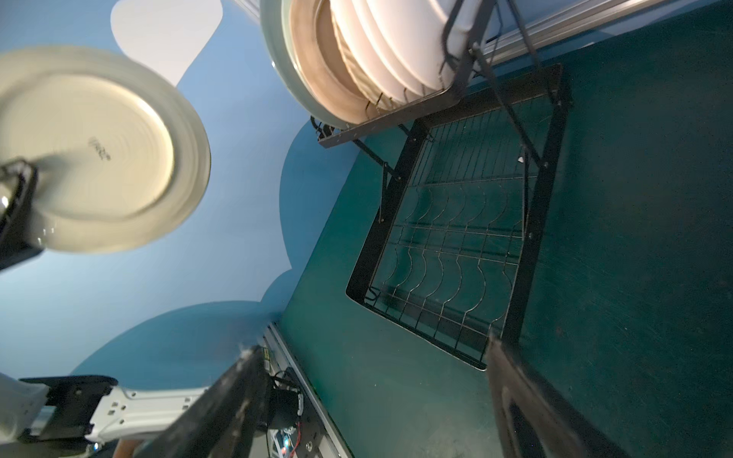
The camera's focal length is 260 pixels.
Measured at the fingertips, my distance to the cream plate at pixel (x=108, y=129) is 33.0 cm.
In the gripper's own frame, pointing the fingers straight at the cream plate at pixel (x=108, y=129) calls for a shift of 25.7 cm left and 4.0 cm up.
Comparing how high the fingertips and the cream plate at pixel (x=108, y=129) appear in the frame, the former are lower.
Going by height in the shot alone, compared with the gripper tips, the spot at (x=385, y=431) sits lower.
